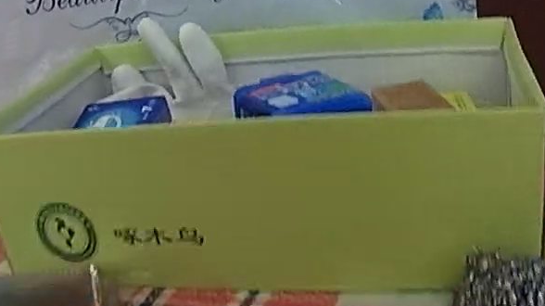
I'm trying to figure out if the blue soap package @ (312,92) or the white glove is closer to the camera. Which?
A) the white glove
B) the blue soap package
B
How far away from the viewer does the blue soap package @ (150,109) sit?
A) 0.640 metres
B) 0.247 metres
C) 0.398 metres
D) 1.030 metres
C
